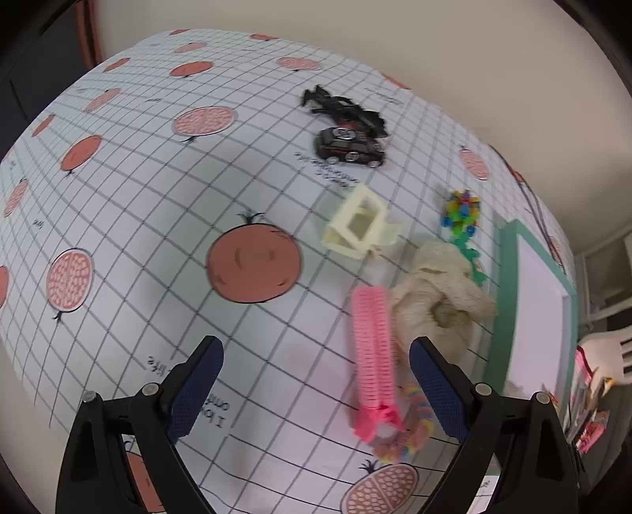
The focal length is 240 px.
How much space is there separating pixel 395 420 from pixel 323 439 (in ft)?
0.170

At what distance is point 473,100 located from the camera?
310 mm

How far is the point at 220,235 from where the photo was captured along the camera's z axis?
17.5 cm

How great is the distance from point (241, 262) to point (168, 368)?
0.310 ft

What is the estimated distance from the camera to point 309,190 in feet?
0.672

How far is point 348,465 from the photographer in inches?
5.40

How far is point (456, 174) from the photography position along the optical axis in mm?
267

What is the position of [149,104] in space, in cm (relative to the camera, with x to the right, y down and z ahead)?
(-22.2, -22.4, 21.0)

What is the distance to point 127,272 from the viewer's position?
0.490 ft

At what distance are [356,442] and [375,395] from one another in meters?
0.048

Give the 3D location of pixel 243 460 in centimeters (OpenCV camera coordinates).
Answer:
(-4.9, 13.0, 12.5)

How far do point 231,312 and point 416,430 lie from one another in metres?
0.173

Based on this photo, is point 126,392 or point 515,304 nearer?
point 126,392

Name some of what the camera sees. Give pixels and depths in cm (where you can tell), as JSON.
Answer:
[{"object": "green stem", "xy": [466, 251]}, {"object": "pink ribbed hair roller", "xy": [373, 348], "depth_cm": 14.6}, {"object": "tabletop", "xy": [158, 206], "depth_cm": 17.2}, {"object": "pastel bead bracelet", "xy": [410, 430]}, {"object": "beige plush toy", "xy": [438, 292], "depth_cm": 16.6}]

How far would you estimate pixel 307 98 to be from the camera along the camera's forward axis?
23.0 centimetres

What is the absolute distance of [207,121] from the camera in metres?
0.213

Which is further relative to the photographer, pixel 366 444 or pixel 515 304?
pixel 515 304
